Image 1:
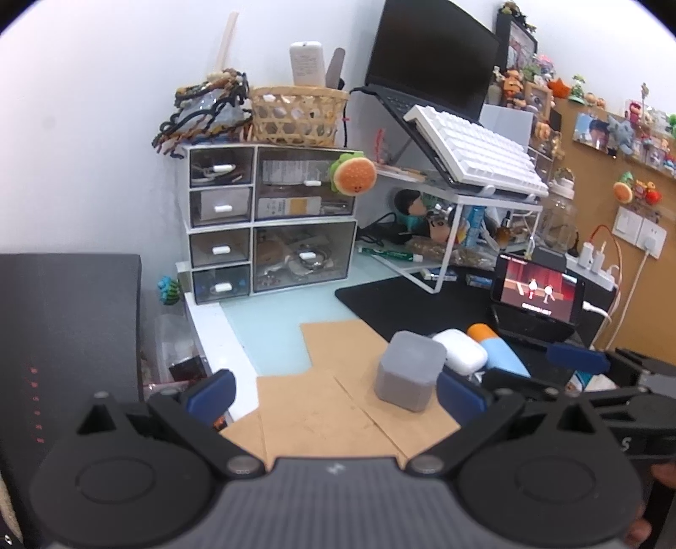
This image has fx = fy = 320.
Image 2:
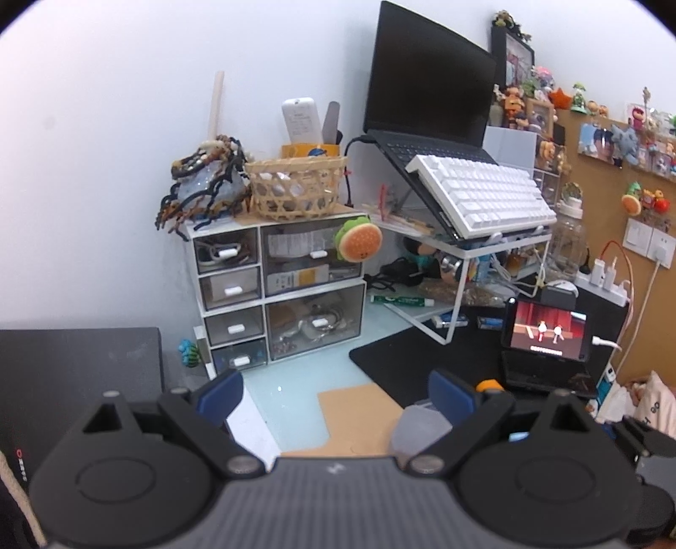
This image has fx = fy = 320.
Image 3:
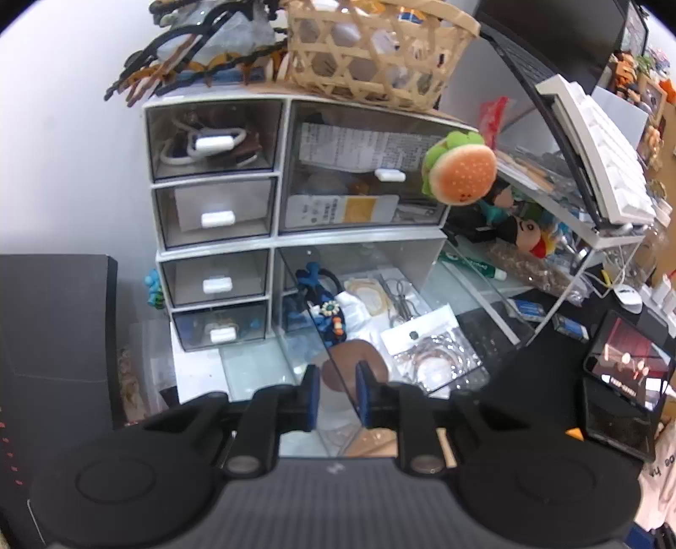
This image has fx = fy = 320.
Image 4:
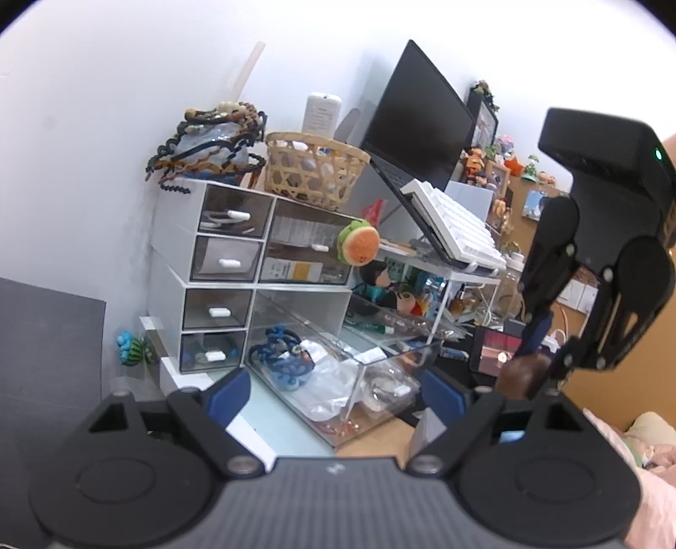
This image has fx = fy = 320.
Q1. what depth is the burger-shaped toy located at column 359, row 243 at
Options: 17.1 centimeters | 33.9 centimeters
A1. 33.9 centimeters

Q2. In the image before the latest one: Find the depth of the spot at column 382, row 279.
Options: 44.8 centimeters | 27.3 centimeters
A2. 27.3 centimeters

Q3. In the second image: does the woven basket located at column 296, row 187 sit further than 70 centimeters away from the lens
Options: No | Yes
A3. No

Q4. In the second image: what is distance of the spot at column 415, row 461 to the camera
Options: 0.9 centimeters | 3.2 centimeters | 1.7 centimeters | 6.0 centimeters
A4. 6.0 centimeters

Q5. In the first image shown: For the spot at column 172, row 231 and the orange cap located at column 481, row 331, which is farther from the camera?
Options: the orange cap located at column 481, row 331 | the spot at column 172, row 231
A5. the spot at column 172, row 231

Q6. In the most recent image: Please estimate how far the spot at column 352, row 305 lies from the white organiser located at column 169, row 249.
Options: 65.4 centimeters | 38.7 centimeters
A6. 38.7 centimeters

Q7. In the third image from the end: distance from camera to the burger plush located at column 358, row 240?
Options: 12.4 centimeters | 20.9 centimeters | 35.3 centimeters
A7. 35.3 centimeters

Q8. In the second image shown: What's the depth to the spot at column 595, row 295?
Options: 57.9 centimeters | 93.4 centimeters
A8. 57.9 centimeters

